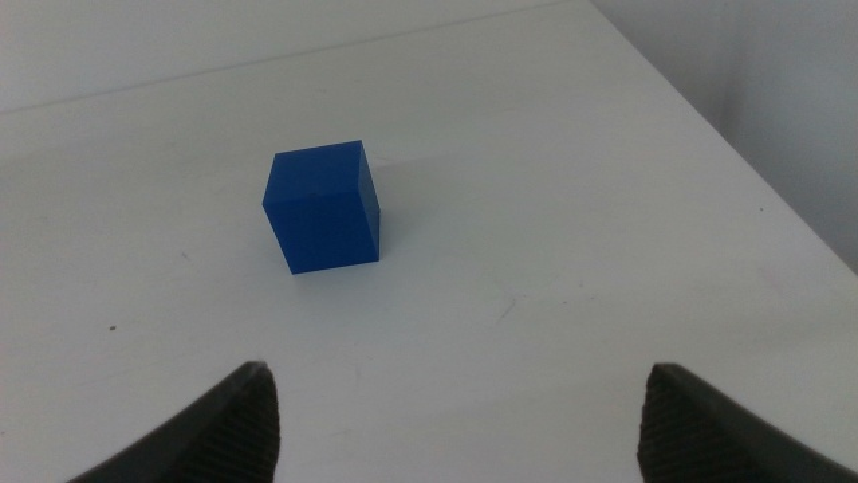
Operator: Left or right of the claw is the blue cube?
Robot: Left
